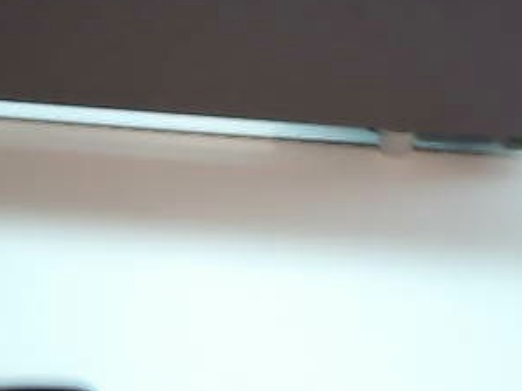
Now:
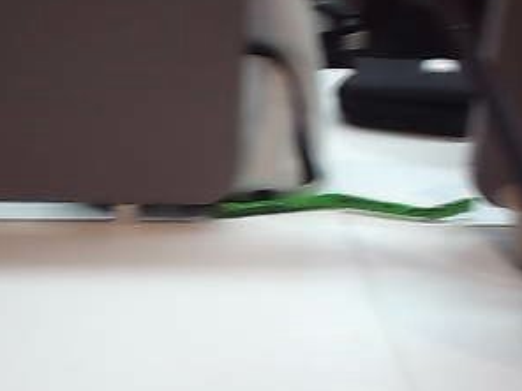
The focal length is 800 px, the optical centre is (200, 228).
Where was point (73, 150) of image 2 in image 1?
[348, 63]
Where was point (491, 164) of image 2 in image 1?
out of view
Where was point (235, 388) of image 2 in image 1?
out of view
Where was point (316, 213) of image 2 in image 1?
out of view
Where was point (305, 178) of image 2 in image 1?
out of view
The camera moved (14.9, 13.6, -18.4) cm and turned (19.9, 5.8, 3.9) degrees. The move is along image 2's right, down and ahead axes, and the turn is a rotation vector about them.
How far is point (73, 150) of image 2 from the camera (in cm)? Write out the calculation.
Match in image 1: (348, 63)
Lens distortion: small
Without the rotation = (348, 63) rotated by (-19.9, -5.8, -3.9) degrees = (262, 338)
Shift in x = 262 − 73 = 189 px
Pixels from centre = 262 − 200 = 62 px
Depth = (focal length × move right − pixels from centre × move ahead) / shift = (800 × 14.9 − 62 × (-18.4)) / 189 = (11920 − (-1140.8)) / 189 = 13060.8 / 189 = 69.1 cm
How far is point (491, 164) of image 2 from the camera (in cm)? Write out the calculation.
Match in image 1: out of view, so can't triangulate
Depth by eye ≈ 69.0 cm
